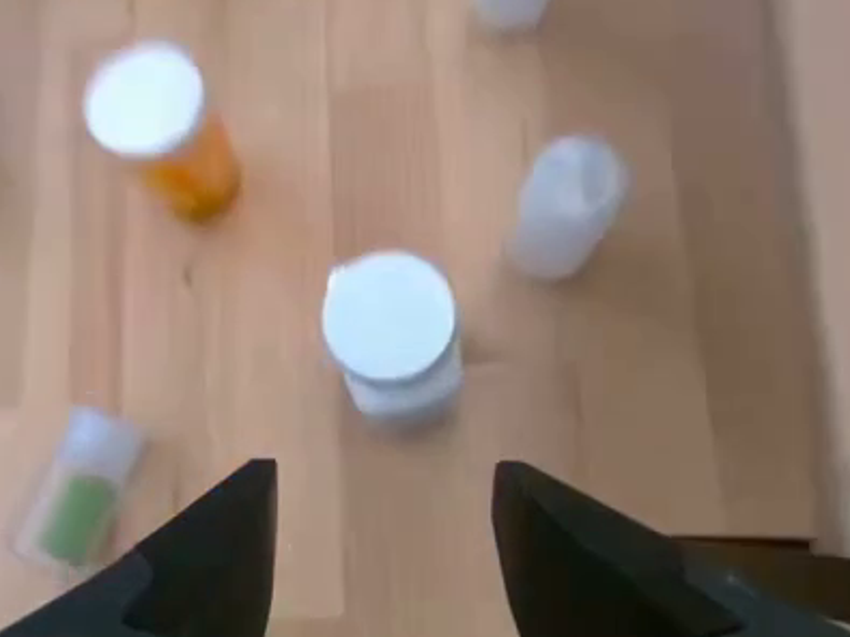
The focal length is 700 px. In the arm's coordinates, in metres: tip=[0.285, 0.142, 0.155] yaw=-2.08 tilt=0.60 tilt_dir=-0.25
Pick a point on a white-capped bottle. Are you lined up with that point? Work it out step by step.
White-capped bottle: pixel (390, 334)
Going straight down, the gripper lands at: (427, 509)
Offset right in the picture ≈ -0.007 m
Offset up in the picture ≈ 0.048 m
Picture right, in the arm's axes = (cos(yaw), sin(yaw)) = (cos(-2.08), sin(-2.08)) = (-0.487, -0.873)
Picture up, in the arm's axes = (-sin(yaw), cos(yaw)) = (0.873, -0.487)
Move = offset right × picture right + offset up × picture up = -0.007 × (-0.487, -0.873) + 0.048 × (0.873, -0.487) = (0.045, -0.017) m
Target = tip + move = (0.285, 0.142) + (0.045, -0.017) = (0.330, 0.125) m
Length of the move = √(0.045² + (-0.017)²) = 0.048 m
Lined up (within 0.02 m)? 0.048 ≥ 0.02, so no
